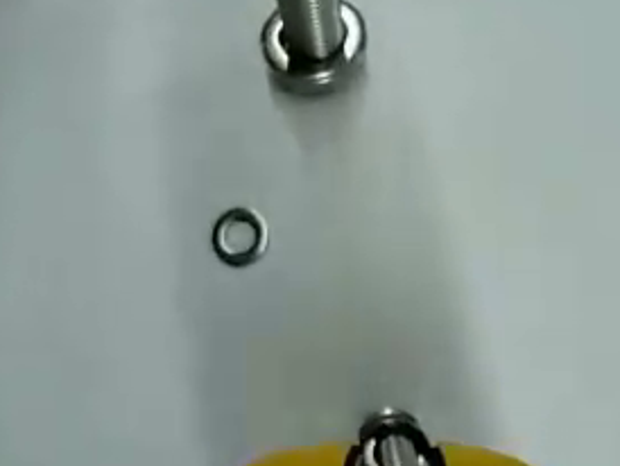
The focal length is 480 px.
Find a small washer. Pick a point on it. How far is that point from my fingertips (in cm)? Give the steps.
Where the fingertips would meet: pixel (387, 457), depth ≈ 12.5 cm
Small washer: pixel (236, 218), depth ≈ 15.3 cm
Forward = object depth − fingertip depth = 15.3 − 12.5 = 2.8 cm
Right of the fingertips ≈ -4.9 cm
Down from the fingertips ≈ -6.8 cm
Distance = √(forward² + right² + down²) = √(2.8² + (-4.9)² + (-6.8)²) = 8.8 cm
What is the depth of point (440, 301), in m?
0.15
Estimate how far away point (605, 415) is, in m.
0.14
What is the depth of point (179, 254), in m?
0.15
